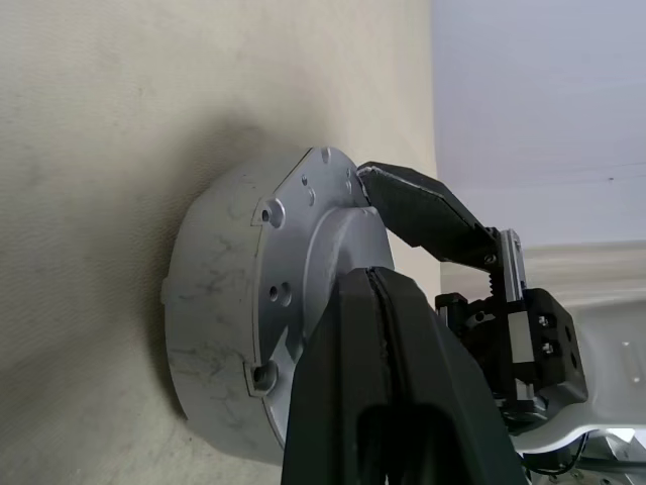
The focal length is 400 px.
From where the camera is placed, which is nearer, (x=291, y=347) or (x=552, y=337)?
(x=291, y=347)

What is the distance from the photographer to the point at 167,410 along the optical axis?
3.51 inches

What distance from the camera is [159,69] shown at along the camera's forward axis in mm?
91

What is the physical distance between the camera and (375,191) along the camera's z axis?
14.0cm

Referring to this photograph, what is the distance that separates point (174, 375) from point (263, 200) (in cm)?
4.3

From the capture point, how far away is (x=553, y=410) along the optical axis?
14.1 cm

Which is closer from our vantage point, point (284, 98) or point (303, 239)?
point (303, 239)

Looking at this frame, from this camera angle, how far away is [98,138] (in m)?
0.077

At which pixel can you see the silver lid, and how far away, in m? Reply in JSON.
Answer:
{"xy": [302, 217], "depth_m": 0.098}

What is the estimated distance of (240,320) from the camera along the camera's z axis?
79 millimetres

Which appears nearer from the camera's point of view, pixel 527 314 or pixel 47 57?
pixel 47 57

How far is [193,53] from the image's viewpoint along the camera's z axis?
0.101 metres

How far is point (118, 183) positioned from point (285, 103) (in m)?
0.080

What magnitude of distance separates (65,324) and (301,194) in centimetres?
5.7

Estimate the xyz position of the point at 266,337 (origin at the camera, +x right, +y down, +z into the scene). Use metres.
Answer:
(-0.011, 0.019, 0.080)

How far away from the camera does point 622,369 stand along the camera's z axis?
0.141 m

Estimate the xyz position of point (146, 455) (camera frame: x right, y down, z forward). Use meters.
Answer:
(-0.037, 0.045, 0.084)

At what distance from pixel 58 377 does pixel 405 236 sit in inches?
4.81
